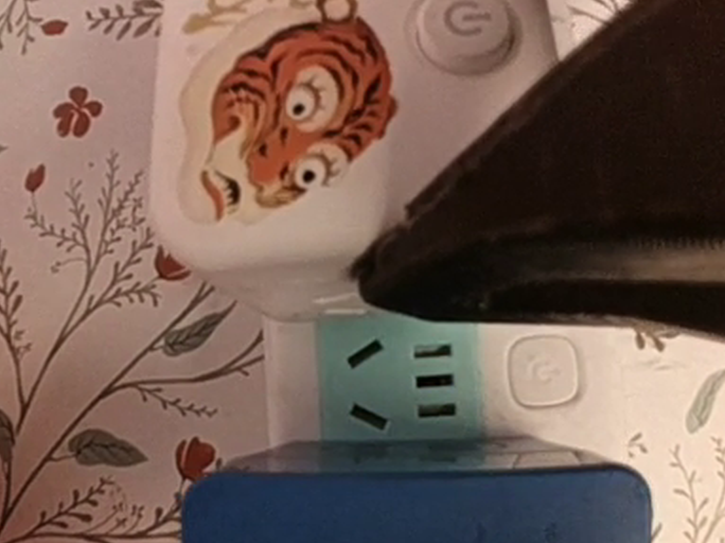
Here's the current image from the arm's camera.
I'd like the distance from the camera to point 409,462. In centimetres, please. 8.1 cm
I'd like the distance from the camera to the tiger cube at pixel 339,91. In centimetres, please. 8.0 cm
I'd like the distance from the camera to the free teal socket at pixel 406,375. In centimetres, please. 12.9 cm
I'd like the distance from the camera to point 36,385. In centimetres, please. 16.6 cm
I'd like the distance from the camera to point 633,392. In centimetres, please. 16.0 cm
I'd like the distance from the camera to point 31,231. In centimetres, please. 17.5 cm
